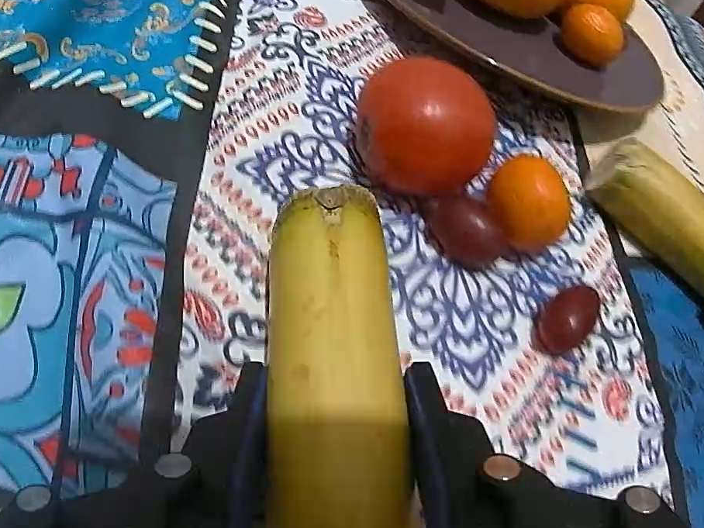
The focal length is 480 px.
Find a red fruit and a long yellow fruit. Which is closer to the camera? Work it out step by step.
Red fruit: at (426, 121), depth ≈ 14.1 cm
Long yellow fruit: at (340, 516), depth ≈ 8.6 cm
Comparison: 8.6 < 14.1
Answer: long yellow fruit
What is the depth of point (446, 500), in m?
0.071
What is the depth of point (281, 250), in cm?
12.1
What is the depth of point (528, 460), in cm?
12.6
